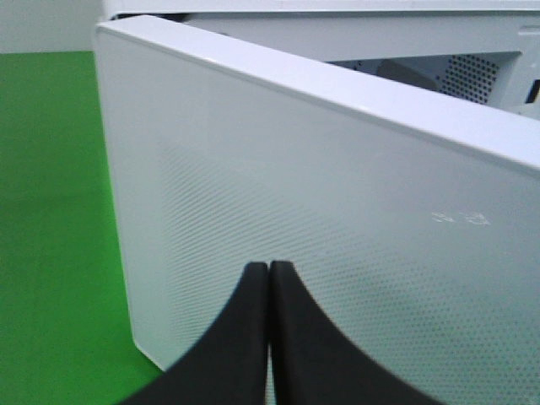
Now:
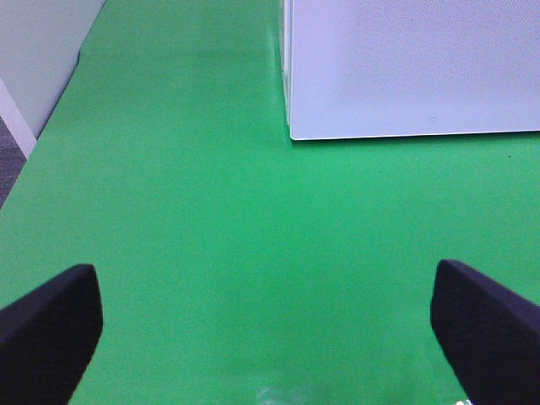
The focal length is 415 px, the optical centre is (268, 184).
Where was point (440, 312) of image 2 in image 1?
on the gripper
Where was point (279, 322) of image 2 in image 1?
out of view
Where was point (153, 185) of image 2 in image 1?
out of view
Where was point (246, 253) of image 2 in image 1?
out of view
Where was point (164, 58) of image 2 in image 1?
out of view
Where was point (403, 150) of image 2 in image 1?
hidden
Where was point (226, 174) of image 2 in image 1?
out of view
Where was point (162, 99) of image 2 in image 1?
out of view
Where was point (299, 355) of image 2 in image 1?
out of view
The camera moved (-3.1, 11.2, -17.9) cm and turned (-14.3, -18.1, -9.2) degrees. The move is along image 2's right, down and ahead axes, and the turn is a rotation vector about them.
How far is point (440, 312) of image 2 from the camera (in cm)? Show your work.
Same point in image 1: it moves with the camera, so can't triangulate
Depth by eye: about 11.8 cm
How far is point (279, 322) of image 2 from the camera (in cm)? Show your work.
Same point in image 1: out of view, so can't triangulate
Depth by eye: about 37.2 cm
